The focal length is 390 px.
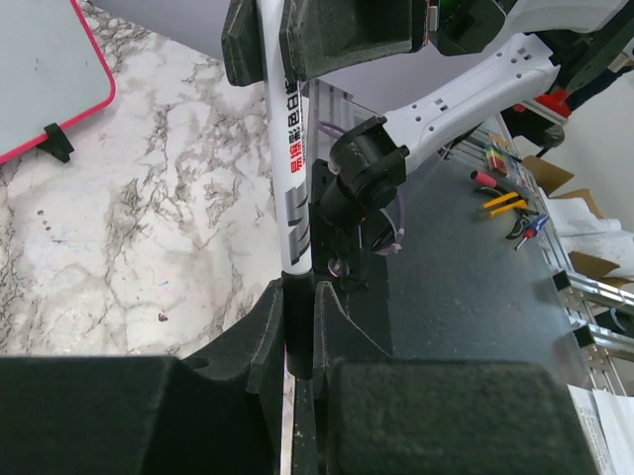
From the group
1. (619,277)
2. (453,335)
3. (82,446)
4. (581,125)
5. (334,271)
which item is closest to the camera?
(82,446)

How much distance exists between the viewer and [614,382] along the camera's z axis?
25.17 inches

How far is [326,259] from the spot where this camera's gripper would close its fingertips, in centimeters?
34.4

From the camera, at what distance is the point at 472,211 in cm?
72.8

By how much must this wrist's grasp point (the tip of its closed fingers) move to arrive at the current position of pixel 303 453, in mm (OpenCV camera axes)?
(-9, 177, 209)

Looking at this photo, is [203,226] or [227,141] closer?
[203,226]

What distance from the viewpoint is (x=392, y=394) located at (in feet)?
0.106

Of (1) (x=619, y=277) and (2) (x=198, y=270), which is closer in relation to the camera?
(2) (x=198, y=270)

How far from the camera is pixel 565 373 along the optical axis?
0.593m

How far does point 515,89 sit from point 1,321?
523 mm

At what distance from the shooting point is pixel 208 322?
388 millimetres

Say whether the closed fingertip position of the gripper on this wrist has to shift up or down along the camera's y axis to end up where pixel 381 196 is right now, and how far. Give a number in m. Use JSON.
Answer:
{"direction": "up", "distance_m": 0.071}

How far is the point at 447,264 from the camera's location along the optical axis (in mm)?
607

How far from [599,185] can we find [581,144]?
0.329m

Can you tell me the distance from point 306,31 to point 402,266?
48.7 centimetres

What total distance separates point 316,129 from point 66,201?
0.390m

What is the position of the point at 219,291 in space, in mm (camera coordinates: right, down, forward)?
(-107, 52, 411)

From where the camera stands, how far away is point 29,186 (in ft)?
1.242

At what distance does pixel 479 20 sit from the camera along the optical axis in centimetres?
26.3

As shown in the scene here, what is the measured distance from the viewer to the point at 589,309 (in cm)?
72.1

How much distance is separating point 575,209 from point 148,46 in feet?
4.575

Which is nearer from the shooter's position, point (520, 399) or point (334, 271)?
point (520, 399)

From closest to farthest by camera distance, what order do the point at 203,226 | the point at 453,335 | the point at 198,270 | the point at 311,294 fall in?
the point at 311,294 < the point at 198,270 < the point at 203,226 < the point at 453,335

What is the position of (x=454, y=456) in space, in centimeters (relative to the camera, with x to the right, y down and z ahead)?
(1.0, 1.6, 2.9)

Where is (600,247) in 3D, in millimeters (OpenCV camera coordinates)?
(907, 18, 1242)

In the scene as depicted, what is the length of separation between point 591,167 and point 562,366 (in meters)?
2.185

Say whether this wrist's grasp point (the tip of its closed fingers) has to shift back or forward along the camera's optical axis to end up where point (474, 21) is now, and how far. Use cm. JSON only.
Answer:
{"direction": "forward", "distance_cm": 11.5}
